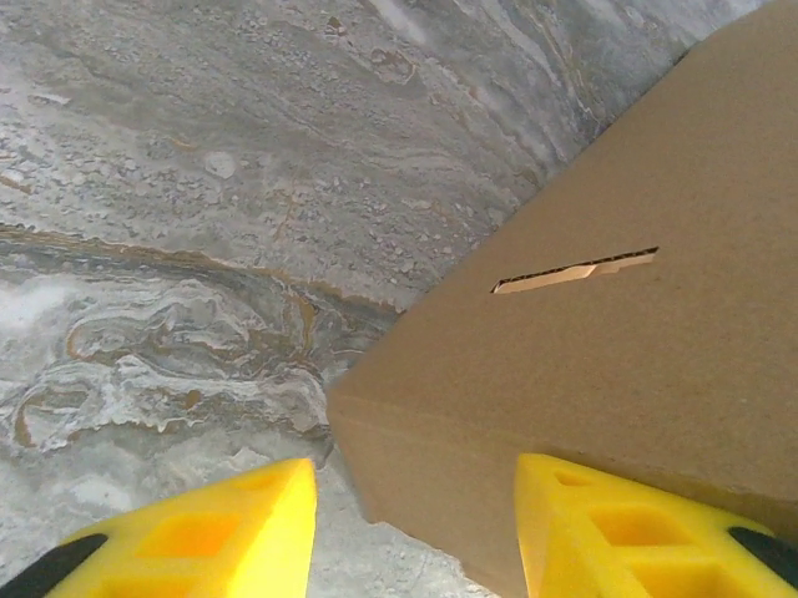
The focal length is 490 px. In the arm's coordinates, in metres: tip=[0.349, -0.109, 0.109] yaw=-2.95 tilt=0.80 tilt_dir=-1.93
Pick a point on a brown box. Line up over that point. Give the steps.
Brown box: at (650, 373)
Going straight down, the gripper lands at: (286, 446)
Error right in the image ≈ 0.039 m
Error up in the image ≈ 0.020 m
Image right, in the arm's axes = (cos(yaw), sin(yaw)) = (cos(-2.95), sin(-2.95)) = (-0.982, -0.190)
Image up, in the arm's axes = (-sin(yaw), cos(yaw)) = (0.190, -0.982)
Move = error right × image right + error up × image up = 0.039 × (-0.982, -0.190) + 0.020 × (0.190, -0.982) = (-0.034, -0.027) m
New position = tip + move = (0.349, -0.109) + (-0.034, -0.027) = (0.315, -0.136) m
Distance to move = √((-0.034)² + (-0.027)²) = 0.043 m
Lined up before the move (within 0.02 m)? 0.043 ≥ 0.02, so no
